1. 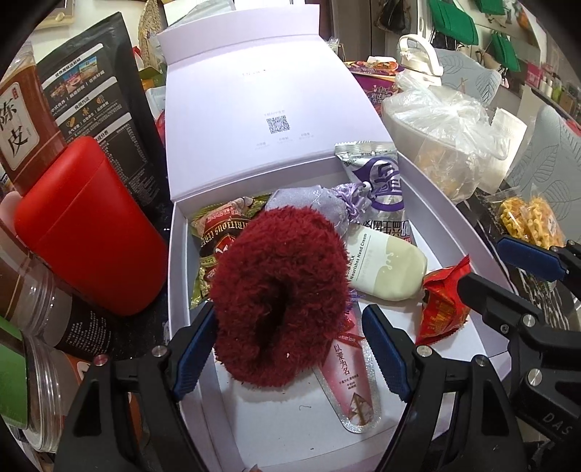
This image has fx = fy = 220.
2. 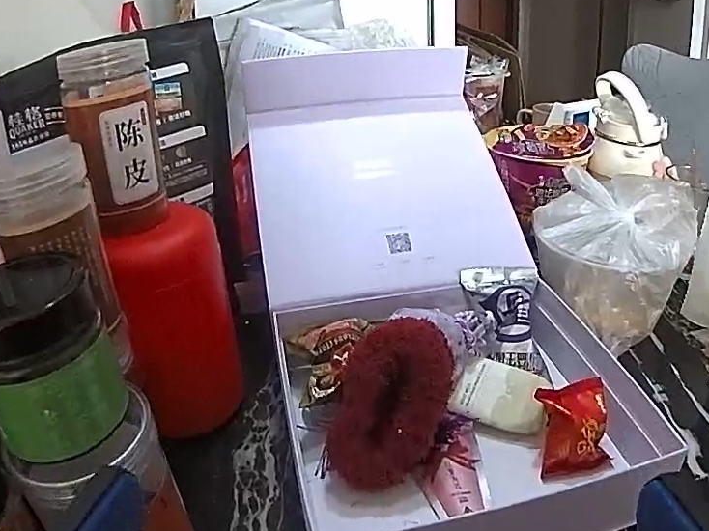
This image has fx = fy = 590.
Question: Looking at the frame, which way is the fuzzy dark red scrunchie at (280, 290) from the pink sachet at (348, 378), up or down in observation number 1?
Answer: Up.

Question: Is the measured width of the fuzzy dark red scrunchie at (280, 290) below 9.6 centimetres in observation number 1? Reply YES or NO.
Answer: YES.

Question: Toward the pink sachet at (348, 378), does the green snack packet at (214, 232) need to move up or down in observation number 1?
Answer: Down.

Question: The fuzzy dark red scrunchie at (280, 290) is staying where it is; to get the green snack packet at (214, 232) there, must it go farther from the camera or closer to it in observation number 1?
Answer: Closer.

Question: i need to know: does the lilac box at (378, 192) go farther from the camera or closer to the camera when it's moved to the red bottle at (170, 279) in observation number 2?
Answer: Closer.

